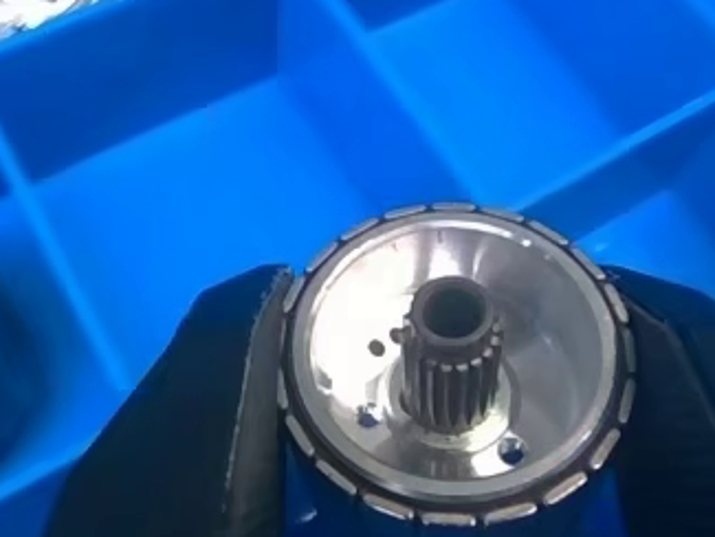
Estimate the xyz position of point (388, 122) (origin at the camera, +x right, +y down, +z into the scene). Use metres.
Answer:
(0.005, -0.021, 0.126)

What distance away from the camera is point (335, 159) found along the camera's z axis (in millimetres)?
149

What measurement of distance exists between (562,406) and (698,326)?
16 mm

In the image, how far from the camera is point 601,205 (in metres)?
0.136

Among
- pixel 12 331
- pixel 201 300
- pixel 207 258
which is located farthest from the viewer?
pixel 207 258

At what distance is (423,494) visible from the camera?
0.278 ft

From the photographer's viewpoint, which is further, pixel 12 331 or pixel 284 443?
pixel 12 331

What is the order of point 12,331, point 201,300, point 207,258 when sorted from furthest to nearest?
1. point 207,258
2. point 12,331
3. point 201,300

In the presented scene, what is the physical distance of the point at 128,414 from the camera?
0.240 ft

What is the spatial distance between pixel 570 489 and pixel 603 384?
0.035 feet

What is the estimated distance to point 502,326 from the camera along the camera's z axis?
95mm

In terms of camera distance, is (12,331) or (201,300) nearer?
(201,300)

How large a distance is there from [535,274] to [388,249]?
0.054ft

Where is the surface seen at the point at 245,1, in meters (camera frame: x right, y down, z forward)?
(-0.018, -0.043, 0.137)

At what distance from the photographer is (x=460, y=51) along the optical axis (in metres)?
0.163

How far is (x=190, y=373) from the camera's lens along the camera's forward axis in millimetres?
79

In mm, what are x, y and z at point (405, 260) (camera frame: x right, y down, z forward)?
(5, -1, 99)

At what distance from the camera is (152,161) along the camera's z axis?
0.483 feet

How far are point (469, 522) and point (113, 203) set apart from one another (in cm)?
8.9

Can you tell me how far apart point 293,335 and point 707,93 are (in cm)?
8.2

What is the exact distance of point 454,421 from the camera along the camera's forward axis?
0.088 m

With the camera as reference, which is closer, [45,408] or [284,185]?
[45,408]

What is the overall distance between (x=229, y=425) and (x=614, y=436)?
0.126 ft
